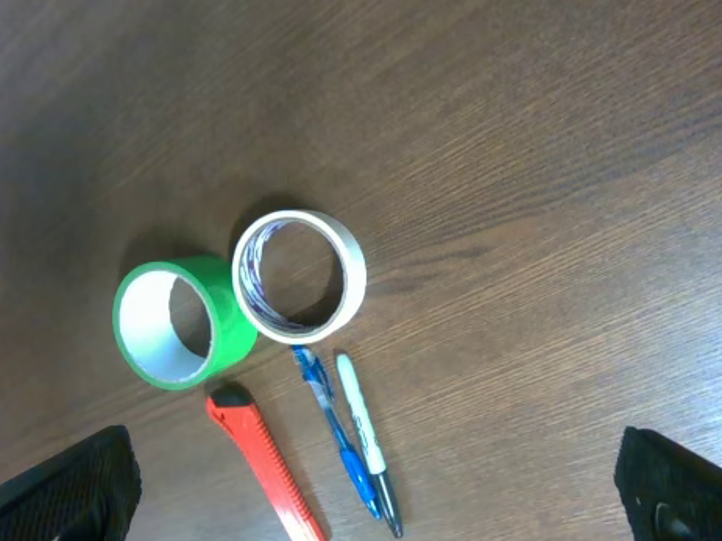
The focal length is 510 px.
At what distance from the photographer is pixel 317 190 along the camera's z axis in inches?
13.89

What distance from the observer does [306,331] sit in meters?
0.352

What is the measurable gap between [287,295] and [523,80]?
21.3 centimetres

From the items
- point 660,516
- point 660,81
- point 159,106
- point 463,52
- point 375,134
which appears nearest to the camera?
point 660,516

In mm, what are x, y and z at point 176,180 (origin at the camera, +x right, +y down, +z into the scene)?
(-140, -69, 392)

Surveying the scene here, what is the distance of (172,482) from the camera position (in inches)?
17.02

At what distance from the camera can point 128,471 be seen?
0.093m

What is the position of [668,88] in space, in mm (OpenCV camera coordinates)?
(171, -102, 272)

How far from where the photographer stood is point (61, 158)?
1.409 feet

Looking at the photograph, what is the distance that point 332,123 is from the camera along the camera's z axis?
34.3 cm

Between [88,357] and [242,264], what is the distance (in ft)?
0.644

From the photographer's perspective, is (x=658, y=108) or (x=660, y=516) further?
(x=658, y=108)

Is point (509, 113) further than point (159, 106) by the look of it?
No

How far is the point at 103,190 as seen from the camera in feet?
1.372

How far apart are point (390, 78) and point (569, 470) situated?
27.7 cm

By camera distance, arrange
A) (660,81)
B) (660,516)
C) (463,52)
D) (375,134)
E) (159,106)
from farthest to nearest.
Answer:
(159,106)
(375,134)
(463,52)
(660,81)
(660,516)

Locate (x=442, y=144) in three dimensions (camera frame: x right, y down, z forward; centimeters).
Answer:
(5.2, -8.0, 31.9)

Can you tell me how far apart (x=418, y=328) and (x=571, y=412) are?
110mm

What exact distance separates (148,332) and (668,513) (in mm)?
371

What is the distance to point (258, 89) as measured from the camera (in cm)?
35.9

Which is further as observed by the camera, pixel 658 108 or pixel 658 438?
pixel 658 108

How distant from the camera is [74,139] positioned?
42.2 cm

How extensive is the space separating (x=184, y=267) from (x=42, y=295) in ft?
0.662
